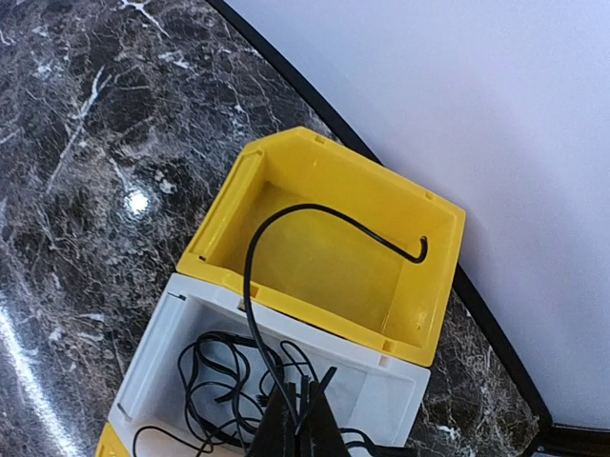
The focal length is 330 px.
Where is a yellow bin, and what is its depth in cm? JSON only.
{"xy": [320, 271], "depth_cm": 27.0}
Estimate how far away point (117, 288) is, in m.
0.237
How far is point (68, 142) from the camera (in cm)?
26.9
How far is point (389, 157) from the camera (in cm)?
32.7
